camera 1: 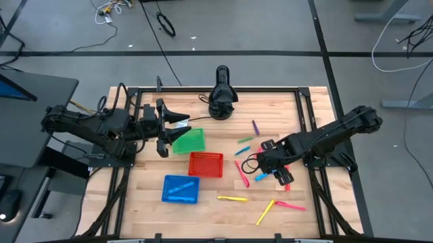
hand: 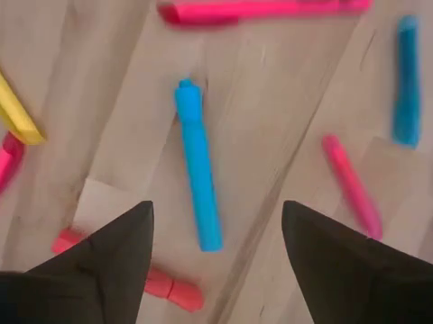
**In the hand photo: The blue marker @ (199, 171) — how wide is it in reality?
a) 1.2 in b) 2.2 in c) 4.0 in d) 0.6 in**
d)

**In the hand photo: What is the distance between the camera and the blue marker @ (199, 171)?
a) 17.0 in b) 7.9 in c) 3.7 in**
b)

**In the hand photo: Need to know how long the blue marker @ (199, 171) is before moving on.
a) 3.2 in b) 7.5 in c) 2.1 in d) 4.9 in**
d)

